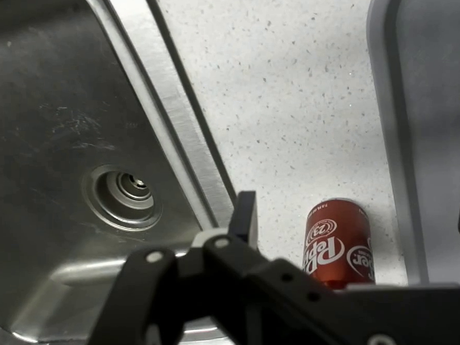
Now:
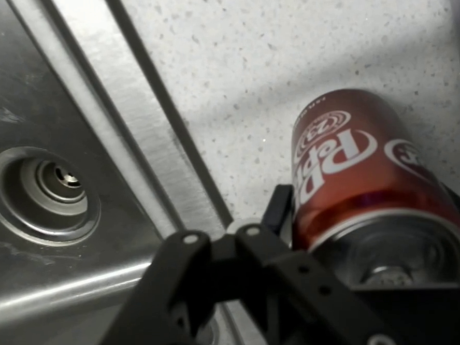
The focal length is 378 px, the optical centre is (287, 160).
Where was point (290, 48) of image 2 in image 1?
[302, 169]
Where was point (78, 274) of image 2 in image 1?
hidden
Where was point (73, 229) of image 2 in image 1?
[141, 220]
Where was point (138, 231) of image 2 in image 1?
[185, 228]
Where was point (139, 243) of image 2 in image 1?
[185, 236]
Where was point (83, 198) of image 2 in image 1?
[149, 197]
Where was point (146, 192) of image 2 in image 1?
[209, 228]
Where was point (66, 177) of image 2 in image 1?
[136, 181]
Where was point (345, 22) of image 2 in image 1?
[333, 160]
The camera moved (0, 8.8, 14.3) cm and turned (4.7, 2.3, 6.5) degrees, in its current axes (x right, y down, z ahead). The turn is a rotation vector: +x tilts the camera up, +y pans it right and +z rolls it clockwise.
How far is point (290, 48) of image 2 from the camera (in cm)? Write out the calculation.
In image 1: (302, 169)
Lens distortion: small
Corrected for the turn = (302, 169) rotated by (-4.7, -2.3, -6.5) degrees = (290, 199)
Parallax in y = 199 - 48 = 151 px
Pixels from centre = 199 - 160 = 39 px
Depth = (focal length × move down - pixels from centre × move ahead) / parallax = (378 × 8.8 - 39 × 14.3) / 151 = (3326.4 - 557.7) / 151 = 2768.7 / 151 = 18.3 cm
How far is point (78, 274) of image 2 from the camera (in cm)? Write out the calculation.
In image 1: hidden, so can't triangulate
Depth by eye ≈ 40.6 cm
